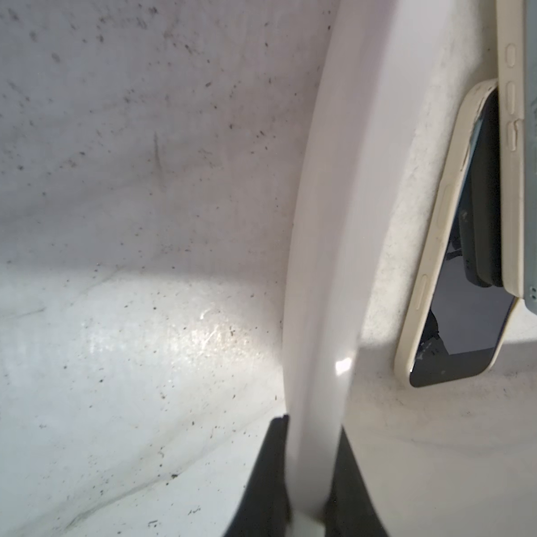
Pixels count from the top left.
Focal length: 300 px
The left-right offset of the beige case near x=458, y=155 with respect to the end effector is 3 inches to the right.
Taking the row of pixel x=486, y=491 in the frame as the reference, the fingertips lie above it.
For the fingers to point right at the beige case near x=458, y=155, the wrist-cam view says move up.
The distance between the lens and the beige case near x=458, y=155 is 5 inches.
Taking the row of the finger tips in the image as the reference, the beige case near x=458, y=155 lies above it.
